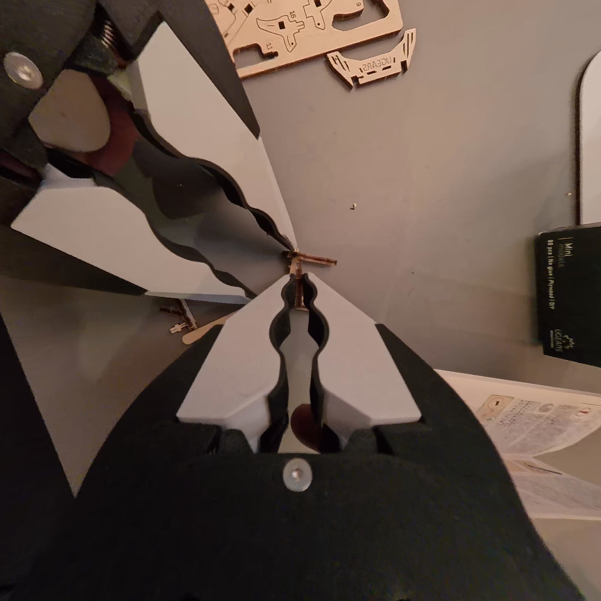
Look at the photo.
In this image, the depth of the black box at x=569, y=292 is roughly 0.172 m.
The range from the camera to the spot at pixel x=232, y=378 is 0.074 m.
Looking at the small wooden assembly at x=297, y=266 and the spot at pixel x=395, y=557, the camera sits closer to the spot at pixel x=395, y=557.
Relative to the camera, the spot at pixel x=274, y=89 sits at a depth of 0.151 m.
The camera is separated from the spot at pixel x=217, y=104 by 0.086 m.
The z-distance from the camera to the spot at pixel x=350, y=432 is 0.069 m.
Relative to the camera, the spot at pixel x=39, y=265 sits at a depth of 0.076 m.
